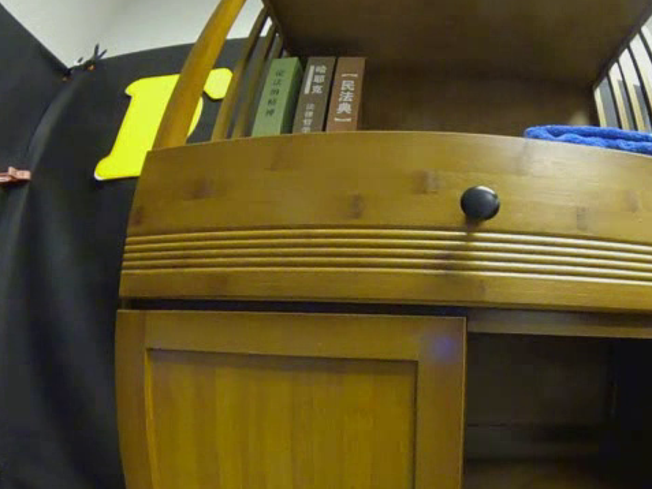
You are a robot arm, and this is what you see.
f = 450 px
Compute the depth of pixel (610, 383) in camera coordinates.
Roughly 53.0 centimeters
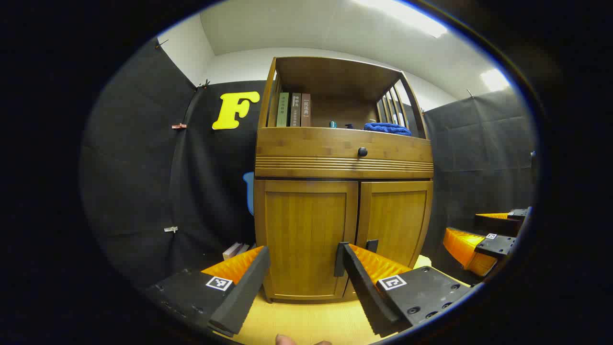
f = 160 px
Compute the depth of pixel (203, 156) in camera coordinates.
Roughly 78.1 centimeters
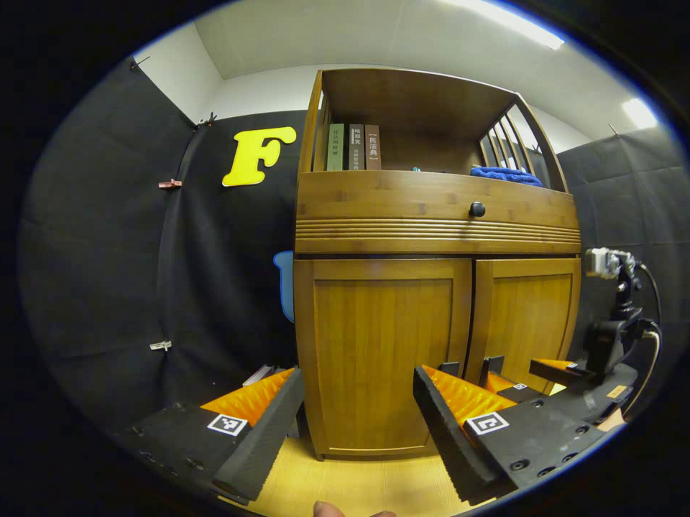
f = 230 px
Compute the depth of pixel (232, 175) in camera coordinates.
Roughly 79.6 centimeters
